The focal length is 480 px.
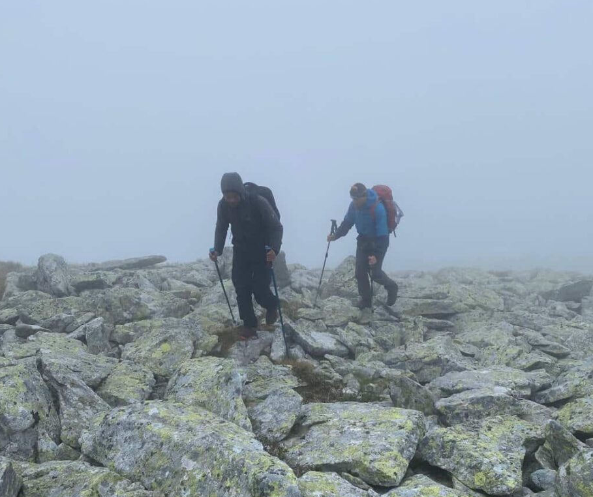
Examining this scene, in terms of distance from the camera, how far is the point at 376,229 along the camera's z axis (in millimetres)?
16961

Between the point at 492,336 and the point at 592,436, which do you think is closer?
the point at 592,436

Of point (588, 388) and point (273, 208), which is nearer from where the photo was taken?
point (588, 388)

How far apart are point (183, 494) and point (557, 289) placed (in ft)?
73.3

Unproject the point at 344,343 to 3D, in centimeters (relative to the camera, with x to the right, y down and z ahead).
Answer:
(138, 271, 1357)

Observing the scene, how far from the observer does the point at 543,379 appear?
1007cm

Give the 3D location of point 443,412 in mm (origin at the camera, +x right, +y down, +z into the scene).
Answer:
(2734, 3060, 8796)

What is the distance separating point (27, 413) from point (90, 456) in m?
1.25

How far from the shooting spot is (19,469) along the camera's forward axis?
6.39 metres

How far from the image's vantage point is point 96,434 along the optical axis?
22.8 feet

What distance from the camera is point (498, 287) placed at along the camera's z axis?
2590 centimetres

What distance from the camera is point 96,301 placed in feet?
49.4

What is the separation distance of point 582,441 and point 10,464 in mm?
8352

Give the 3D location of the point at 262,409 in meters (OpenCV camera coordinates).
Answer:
(-0.61, 2.90, 8.54)

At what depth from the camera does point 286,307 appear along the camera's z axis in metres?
16.6

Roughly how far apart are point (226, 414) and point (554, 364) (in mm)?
8337

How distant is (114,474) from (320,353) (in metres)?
7.14

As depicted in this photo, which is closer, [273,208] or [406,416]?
[406,416]

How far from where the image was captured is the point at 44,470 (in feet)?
20.8

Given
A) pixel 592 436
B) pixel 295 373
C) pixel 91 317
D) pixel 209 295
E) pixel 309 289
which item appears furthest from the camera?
pixel 309 289

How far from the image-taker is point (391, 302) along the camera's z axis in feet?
58.5

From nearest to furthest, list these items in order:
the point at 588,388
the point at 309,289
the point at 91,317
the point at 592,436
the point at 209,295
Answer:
the point at 592,436
the point at 588,388
the point at 91,317
the point at 209,295
the point at 309,289

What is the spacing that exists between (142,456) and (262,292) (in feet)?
24.2
